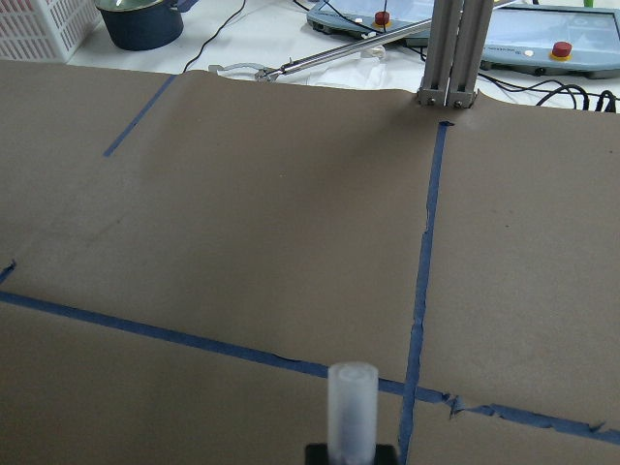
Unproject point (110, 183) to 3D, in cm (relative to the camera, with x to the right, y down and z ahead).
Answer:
(-23.4, -5.5, 52.3)

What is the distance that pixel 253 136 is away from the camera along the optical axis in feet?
1.85

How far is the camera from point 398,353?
1.192 ft

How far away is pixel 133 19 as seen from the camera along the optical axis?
0.90m

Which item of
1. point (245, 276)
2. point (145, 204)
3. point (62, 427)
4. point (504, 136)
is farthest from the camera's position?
point (504, 136)

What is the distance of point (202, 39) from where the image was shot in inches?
38.36

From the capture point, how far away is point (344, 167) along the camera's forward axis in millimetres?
515

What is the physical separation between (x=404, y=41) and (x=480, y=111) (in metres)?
0.39

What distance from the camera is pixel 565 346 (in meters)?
0.36

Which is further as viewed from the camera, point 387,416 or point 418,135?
point 418,135

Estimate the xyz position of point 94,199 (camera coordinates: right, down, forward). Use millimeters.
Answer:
(-246, -36, 508)

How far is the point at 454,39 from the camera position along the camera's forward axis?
0.50 metres

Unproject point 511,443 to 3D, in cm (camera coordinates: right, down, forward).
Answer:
(14.0, 14.9, 31.3)

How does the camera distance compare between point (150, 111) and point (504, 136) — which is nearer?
point (504, 136)

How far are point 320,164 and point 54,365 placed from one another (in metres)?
0.33

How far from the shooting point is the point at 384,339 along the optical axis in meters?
0.37

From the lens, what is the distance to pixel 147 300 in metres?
0.41

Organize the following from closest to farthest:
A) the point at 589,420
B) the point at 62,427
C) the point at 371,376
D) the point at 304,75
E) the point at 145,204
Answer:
1. the point at 371,376
2. the point at 589,420
3. the point at 62,427
4. the point at 145,204
5. the point at 304,75

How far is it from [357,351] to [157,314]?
0.18 meters

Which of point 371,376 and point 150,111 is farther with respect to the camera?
point 150,111

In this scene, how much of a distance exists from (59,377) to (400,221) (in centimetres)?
33.7

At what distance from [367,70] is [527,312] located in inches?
22.87

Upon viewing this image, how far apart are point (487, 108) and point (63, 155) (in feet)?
1.77
